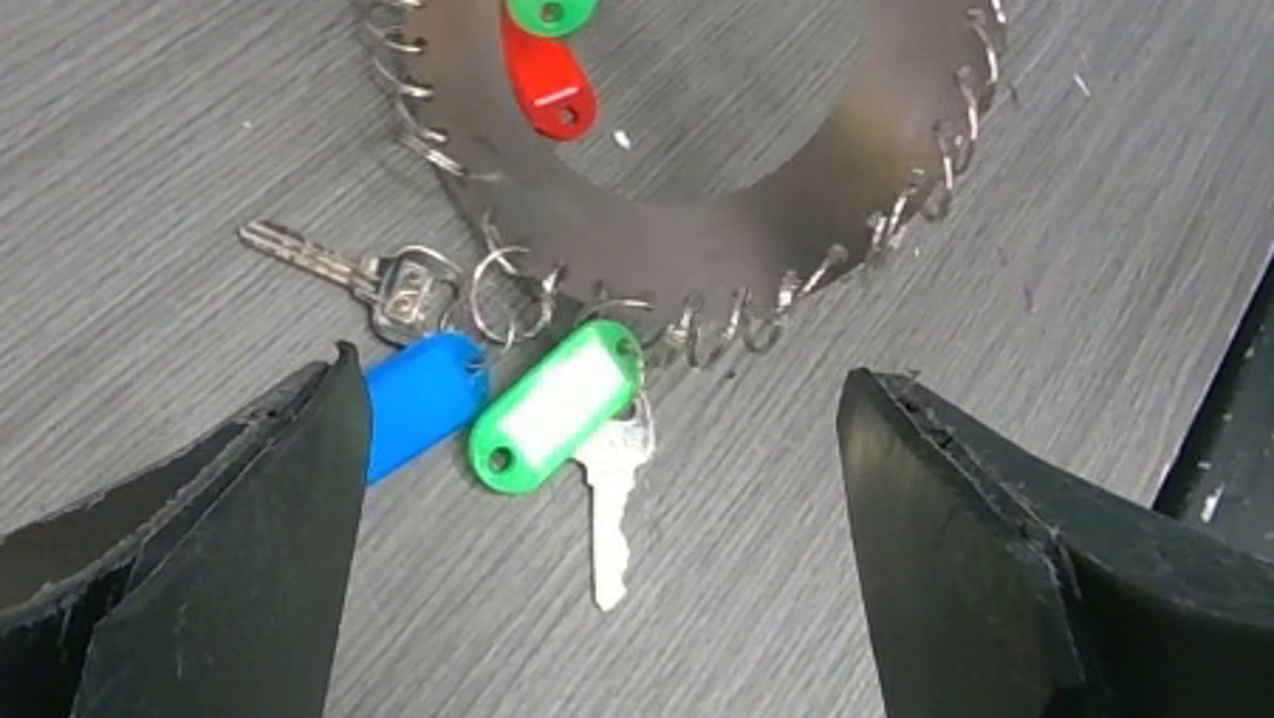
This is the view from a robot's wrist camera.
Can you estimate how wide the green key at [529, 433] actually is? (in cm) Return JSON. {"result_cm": 2.0}
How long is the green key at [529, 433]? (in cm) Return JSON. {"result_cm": 4.7}
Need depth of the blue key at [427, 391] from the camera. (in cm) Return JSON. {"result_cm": 24.2}
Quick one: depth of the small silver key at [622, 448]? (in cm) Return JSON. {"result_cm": 26.7}
